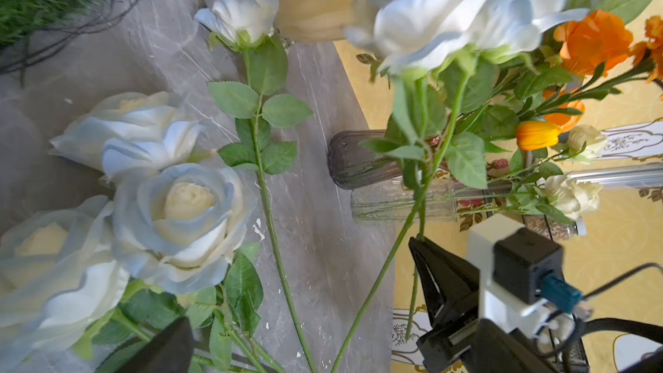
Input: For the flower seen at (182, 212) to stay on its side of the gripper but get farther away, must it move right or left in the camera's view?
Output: left
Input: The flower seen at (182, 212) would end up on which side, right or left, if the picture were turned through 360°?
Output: left
